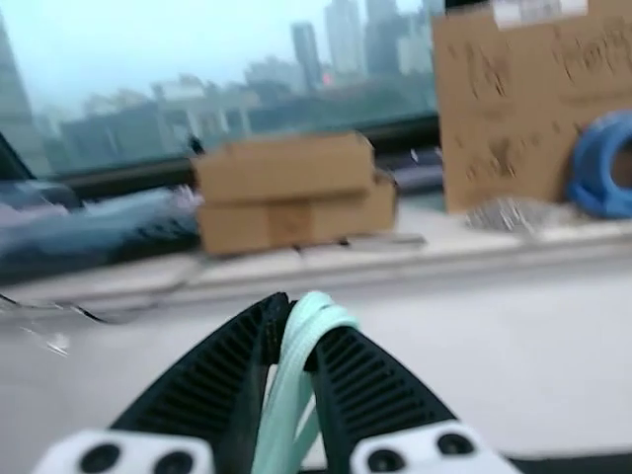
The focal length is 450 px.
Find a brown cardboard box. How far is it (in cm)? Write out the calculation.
Position in the image: (297, 167)
Opposite edges: (196, 176), (372, 160)
Span in pixels = √((372 − 196)² + (176 − 160)²) = 177 px
Real span ≈ 16.7 cm
Depth = focal length × real span ÷ span in pixels = 450 × 16.7 ÷ 177 = 42.5 cm
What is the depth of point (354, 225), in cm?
46.7
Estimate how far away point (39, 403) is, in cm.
54.4
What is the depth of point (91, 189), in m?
0.754
